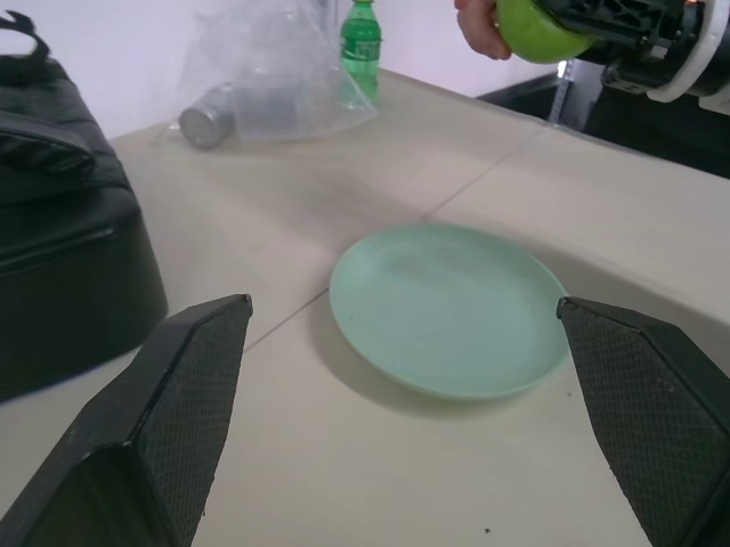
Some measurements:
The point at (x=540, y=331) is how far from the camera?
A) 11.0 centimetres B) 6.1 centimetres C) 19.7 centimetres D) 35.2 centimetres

D)

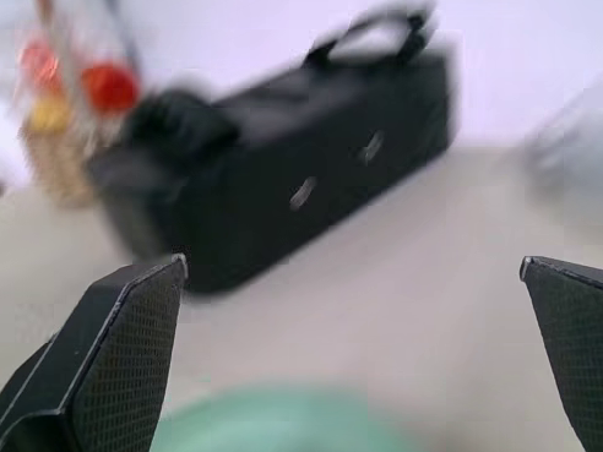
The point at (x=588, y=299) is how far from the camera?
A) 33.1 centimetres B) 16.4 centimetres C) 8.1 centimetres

C)

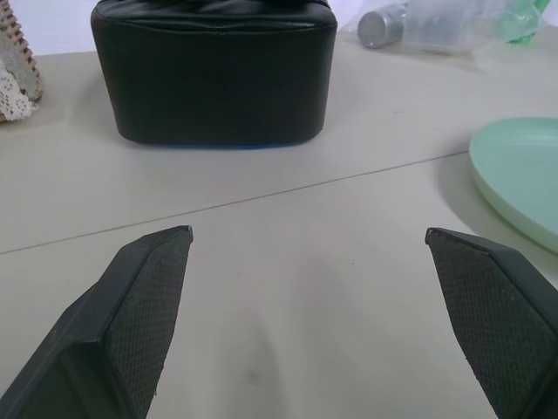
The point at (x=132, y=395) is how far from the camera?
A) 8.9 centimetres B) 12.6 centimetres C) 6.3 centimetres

C)

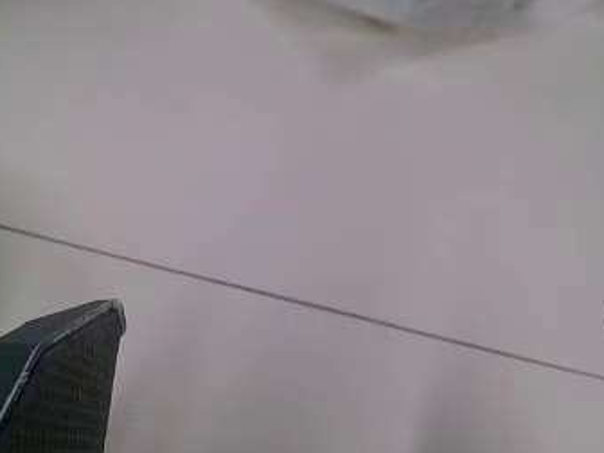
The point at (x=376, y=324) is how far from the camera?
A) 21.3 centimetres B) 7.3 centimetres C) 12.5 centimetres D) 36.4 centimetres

A)

